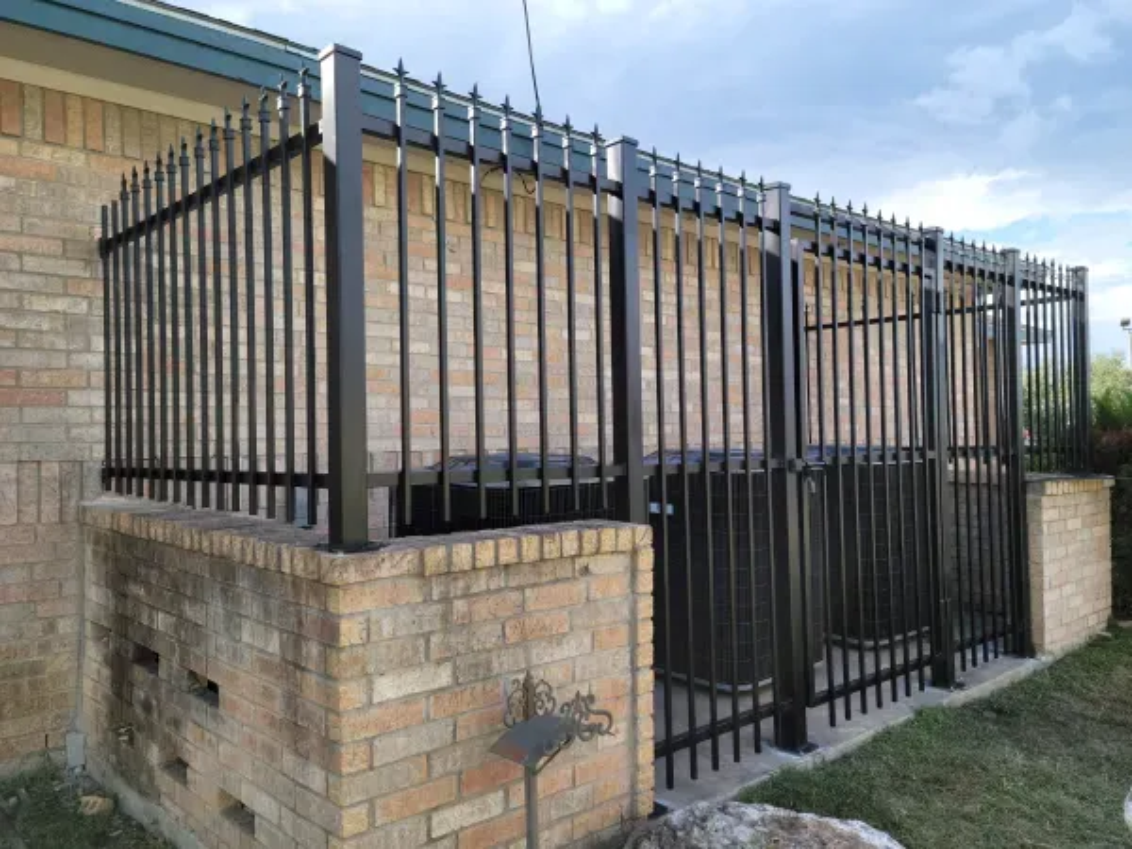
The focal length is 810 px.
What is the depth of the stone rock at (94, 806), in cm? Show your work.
Endpoints: (79, 805), (113, 805)
Actual size ~ 14.5 cm
Size in the image = 113 - 79 = 34 px
Distance = focal length * actual size / size in the image = 810 * 14.5 / 34 = 345.4 cm
